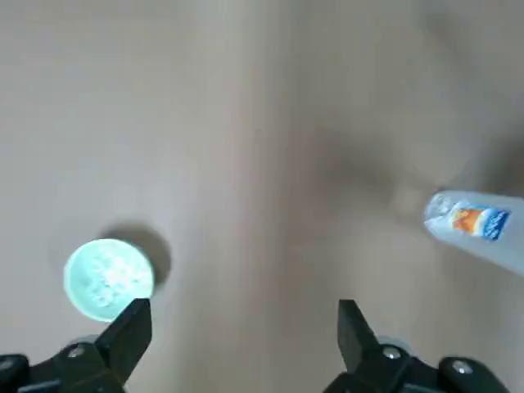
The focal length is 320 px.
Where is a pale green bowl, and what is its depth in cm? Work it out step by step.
Position in the image: (108, 273)
Opposite edges: (71, 299), (143, 254)
Apparent size = √((143 - 71)² + (299 - 254)²) = 85 px
Real size ≈ 12.8 cm
Distance = focal length × real size / apparent size = 320 × 12.8 / 85 = 48.2 cm
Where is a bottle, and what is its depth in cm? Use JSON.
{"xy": [483, 224], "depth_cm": 41.7}
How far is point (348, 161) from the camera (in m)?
0.540
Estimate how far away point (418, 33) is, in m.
0.520
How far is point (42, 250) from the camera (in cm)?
54.3
